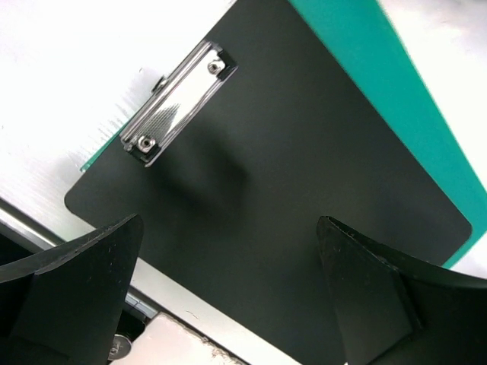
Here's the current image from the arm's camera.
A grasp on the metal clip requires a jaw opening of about 3.4 cm.
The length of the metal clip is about 9.8 cm.
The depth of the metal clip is 21.2 cm.
